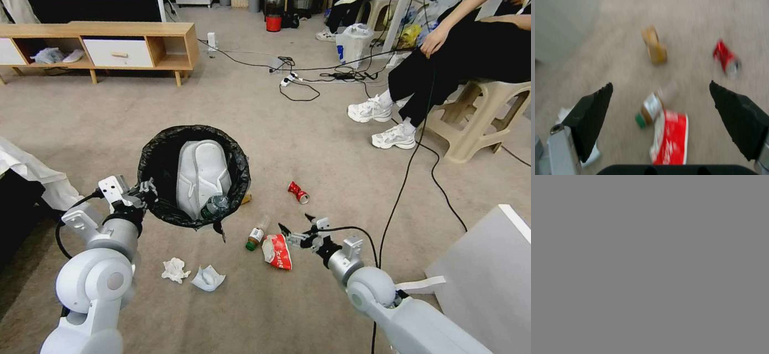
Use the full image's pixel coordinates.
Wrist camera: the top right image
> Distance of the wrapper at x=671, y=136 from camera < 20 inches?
yep
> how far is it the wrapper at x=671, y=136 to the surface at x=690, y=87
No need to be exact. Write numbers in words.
seven inches
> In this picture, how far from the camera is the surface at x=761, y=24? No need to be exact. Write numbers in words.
twenty-one inches
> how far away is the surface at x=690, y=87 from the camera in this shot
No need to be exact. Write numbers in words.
seventeen inches
